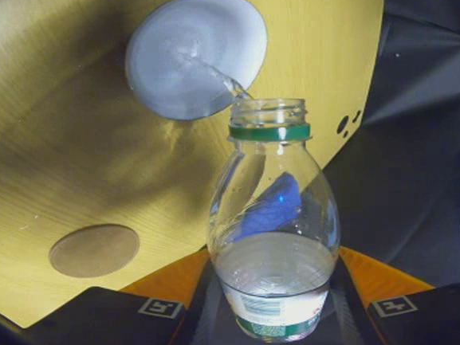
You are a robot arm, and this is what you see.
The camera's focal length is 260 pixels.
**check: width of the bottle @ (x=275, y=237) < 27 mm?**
no

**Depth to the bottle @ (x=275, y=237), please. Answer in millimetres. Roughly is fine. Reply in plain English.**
The bottle @ (x=275, y=237) has a depth from the camera of 100 mm.

